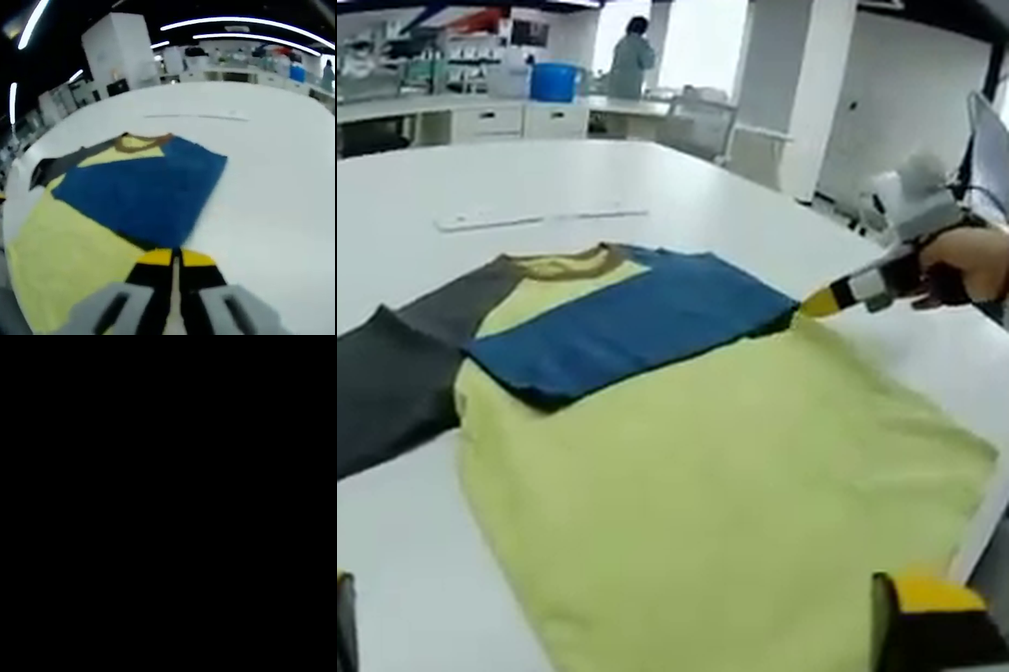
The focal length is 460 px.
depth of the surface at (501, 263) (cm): 41.5
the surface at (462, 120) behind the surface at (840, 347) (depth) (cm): 162.4
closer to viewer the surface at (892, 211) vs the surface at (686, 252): surface at (892, 211)
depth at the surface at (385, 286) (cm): 36.2
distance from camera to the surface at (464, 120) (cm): 204.7
